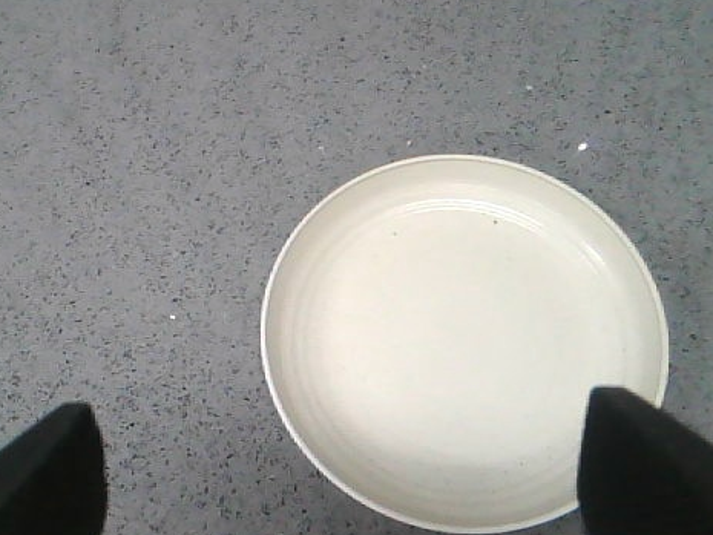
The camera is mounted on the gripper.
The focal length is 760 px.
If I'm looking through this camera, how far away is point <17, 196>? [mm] 445 millimeters or so.
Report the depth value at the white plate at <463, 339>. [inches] It's 15.1 inches away.
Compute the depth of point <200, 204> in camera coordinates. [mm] It's 437 millimeters away.
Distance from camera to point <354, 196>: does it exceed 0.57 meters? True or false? False.
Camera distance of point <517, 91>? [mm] Approximately 464 millimeters.
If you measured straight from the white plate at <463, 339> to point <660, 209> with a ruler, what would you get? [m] Estimated: 0.138 meters.
